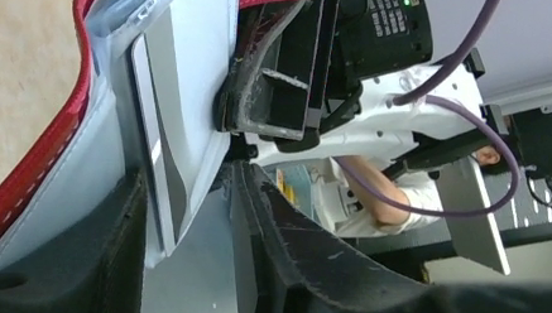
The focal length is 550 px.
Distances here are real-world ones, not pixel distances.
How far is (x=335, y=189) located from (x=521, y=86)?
0.761 meters

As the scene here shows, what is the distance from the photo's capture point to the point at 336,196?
155.1cm

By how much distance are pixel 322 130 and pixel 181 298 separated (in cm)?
33.9

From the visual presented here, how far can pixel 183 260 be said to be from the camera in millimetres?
680

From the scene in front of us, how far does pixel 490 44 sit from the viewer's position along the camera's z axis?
2.618 feet

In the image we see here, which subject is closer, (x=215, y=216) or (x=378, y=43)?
(x=378, y=43)

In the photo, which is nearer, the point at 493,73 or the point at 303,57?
the point at 303,57

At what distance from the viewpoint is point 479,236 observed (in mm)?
1102

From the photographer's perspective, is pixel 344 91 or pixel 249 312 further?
pixel 344 91

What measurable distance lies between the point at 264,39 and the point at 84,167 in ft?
0.354

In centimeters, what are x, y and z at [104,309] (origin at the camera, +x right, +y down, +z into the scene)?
(-2.5, 2.2, 7.8)

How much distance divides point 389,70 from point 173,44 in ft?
0.759

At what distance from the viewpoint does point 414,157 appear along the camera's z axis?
0.590 metres

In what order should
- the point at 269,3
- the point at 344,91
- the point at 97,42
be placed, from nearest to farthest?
the point at 97,42 → the point at 269,3 → the point at 344,91

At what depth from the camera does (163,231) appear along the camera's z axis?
0.516 ft

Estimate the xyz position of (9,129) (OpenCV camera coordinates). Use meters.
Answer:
(-0.216, -0.021, 0.419)

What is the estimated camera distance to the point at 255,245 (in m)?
0.106

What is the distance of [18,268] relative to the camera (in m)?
0.082

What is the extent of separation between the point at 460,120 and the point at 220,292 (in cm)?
41.7

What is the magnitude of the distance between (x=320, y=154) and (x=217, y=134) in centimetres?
35.7

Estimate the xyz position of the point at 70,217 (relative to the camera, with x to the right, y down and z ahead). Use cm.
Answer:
(-4.1, 1.3, 10.7)

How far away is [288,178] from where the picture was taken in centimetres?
112.1

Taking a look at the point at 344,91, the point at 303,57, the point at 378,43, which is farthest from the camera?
the point at 344,91
